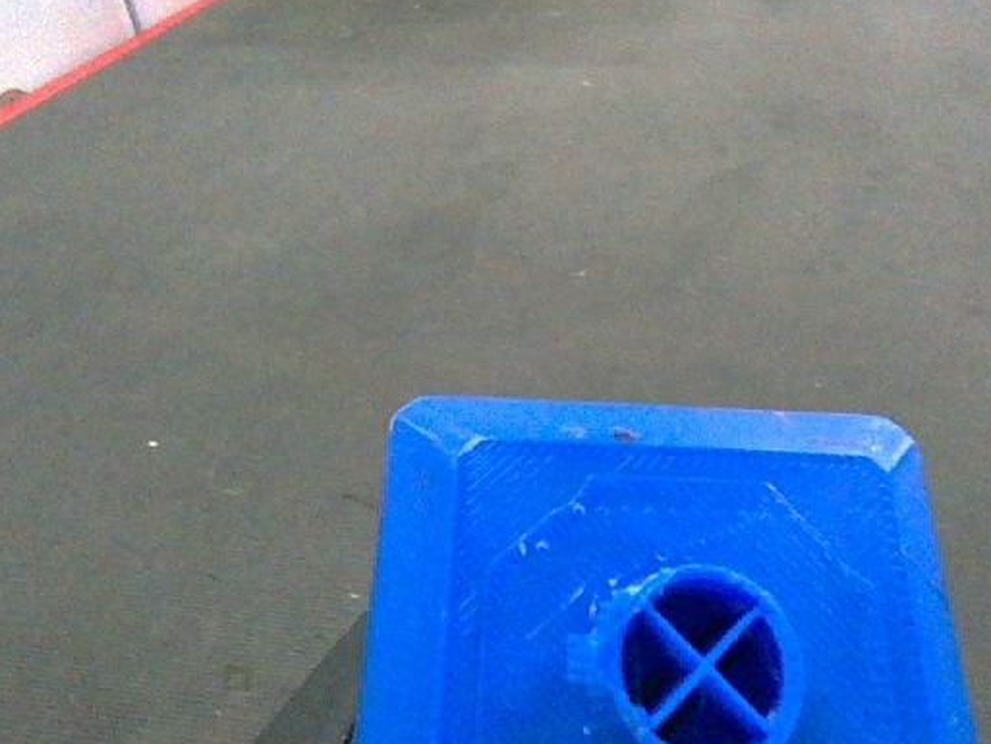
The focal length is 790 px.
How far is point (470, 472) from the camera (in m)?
0.065
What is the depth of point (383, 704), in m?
0.061
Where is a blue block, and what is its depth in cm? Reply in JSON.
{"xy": [661, 634], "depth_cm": 6.2}
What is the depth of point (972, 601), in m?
0.340
